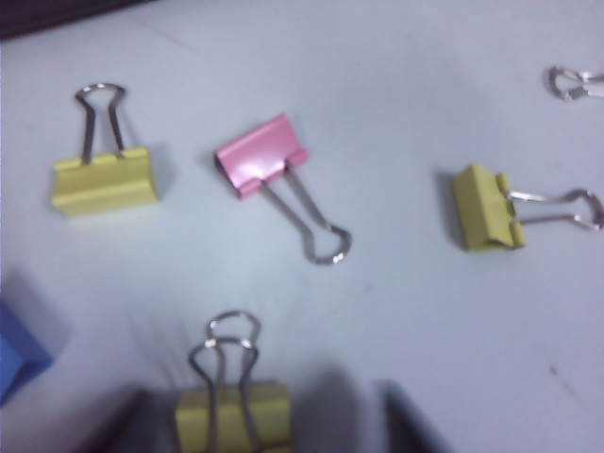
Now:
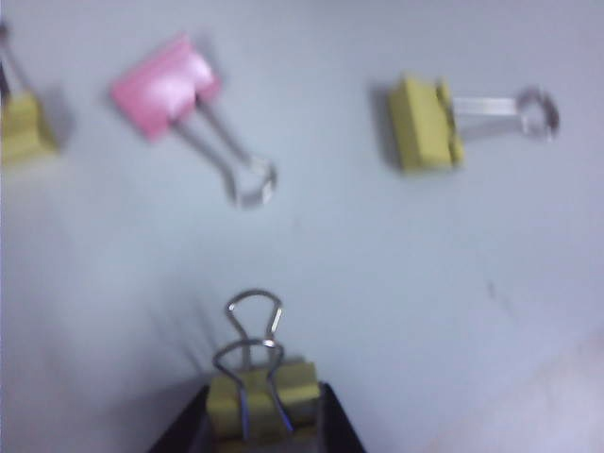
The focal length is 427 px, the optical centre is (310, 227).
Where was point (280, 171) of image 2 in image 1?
[354, 237]
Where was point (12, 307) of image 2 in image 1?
[93, 338]
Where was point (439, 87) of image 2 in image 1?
[499, 179]
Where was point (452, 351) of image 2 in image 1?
[515, 429]
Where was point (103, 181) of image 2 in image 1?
[194, 230]
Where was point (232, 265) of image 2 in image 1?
[305, 320]
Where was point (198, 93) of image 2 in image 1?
[287, 163]
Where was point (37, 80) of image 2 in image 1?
[147, 138]
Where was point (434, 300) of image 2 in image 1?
[497, 375]
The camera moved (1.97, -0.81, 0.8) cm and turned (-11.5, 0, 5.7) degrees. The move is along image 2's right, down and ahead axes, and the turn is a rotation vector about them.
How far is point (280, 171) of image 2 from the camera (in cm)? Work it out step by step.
Same point in image 1: (354, 237)
Lens distortion: small
With the camera's turn undone = (354, 237) rotated by (11.5, 0, -5.7) degrees = (351, 146)
Shift in x = 351 − 280 = 71 px
Pixels from centre = 351 − 310 = 41 px
Depth = (focal length × move right − pixels from centre × move ahead) / shift = (427 × 1.97 − 41 × 0.8) / 71 = (841.19 − 32.8) / 71 = 808.39 / 71 = 11.4 cm
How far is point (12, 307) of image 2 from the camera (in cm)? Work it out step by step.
Same point in image 1: (93, 338)
Lens distortion: small
With the camera's turn undone = (93, 338) rotated by (11.5, 0, -5.7) degrees = (108, 270)
Shift in x = 108 − 12 = 96 px
Pixels from centre = 108 − 310 = -202 px
Depth = (focal length × move right − pixels from centre × move ahead) / shift = (427 × 1.97 − (-202) × 0.8) / 96 = (841.19 − (-161.6)) / 96 = 1002.79 / 96 = 10.4 cm
